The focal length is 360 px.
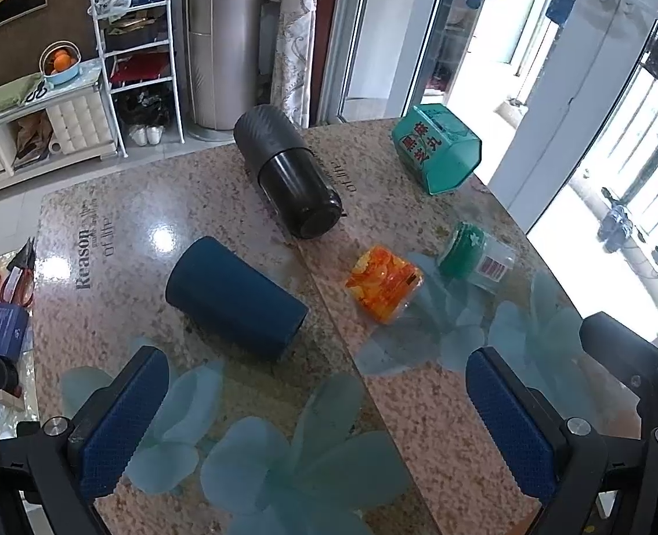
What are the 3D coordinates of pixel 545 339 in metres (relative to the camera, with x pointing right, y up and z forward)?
(0.272, -0.094, 0.383)

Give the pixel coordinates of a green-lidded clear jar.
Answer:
(476,257)

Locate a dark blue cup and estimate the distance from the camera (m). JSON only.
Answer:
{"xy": [234, 304], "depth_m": 0.288}

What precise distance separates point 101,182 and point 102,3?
1132 millimetres

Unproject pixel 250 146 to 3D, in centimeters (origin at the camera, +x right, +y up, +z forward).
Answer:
(-9.5, 14.5, 40.5)

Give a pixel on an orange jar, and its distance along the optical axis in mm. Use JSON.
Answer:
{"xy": [382, 282], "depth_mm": 324}

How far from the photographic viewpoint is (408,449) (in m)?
0.297

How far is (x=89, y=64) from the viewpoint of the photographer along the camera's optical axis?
1.189 metres

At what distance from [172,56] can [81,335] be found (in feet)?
4.503

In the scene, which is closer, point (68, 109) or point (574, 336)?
point (574, 336)

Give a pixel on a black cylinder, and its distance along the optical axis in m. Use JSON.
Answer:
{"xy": [286, 180], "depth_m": 0.375}

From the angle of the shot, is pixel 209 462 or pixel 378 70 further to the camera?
pixel 378 70

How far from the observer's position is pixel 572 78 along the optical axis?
0.540 m

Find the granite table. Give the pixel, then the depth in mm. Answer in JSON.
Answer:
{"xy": [155, 209], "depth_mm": 407}

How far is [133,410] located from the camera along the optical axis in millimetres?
85

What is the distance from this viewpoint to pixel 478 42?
148.3cm

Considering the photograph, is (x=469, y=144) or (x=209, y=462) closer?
(x=209, y=462)

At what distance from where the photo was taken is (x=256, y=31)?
1341mm

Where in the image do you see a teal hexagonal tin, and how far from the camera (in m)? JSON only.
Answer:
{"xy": [438, 147], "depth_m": 0.423}

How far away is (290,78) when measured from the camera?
4.694 feet

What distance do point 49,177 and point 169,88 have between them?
0.774m

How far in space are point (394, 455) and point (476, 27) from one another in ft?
6.205

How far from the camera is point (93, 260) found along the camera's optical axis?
35.3cm
